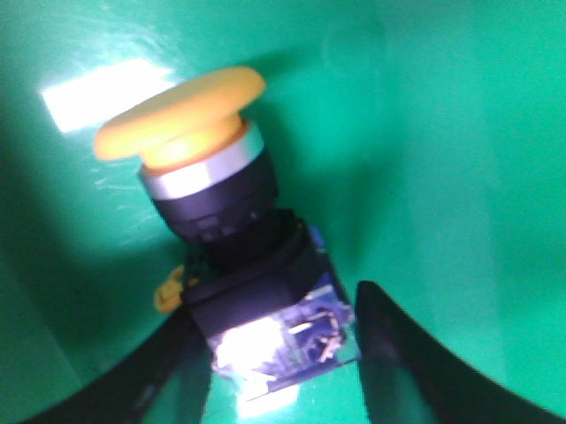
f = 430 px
the surface at <304, 95>–the surface at <546, 50> distance (mm) = 68
depth reading for the surface at <552, 361> (mm) = 157
real distance the surface at <86, 262> to the surface at <445, 377> (mm) = 97
depth reading for the surface at <304, 95> (mm) = 116
farther of the surface at <546, 50> and the surface at <331, 338> = surface at <546, 50>
depth at the surface at <139, 297> (mm) = 128
range to the surface at <445, 377> (mm) = 72
